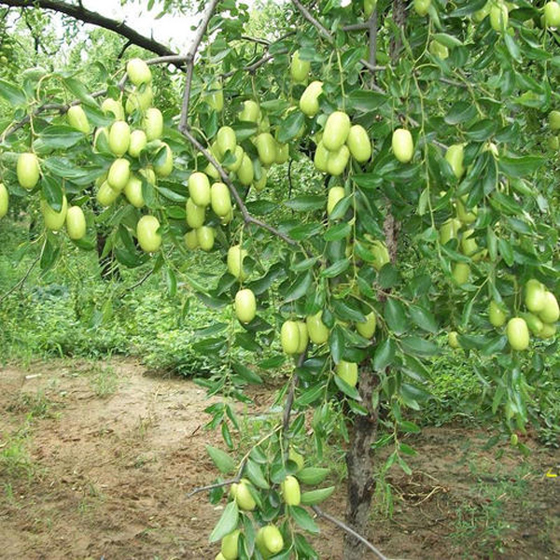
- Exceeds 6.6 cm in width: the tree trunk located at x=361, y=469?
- no
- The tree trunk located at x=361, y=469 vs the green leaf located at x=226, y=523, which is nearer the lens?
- the green leaf
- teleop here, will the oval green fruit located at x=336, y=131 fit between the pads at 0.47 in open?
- no
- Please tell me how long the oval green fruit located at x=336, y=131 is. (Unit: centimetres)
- 4.2 cm
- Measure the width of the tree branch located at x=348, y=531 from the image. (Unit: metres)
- 0.007 m
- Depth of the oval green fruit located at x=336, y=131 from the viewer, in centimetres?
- 116.5 cm
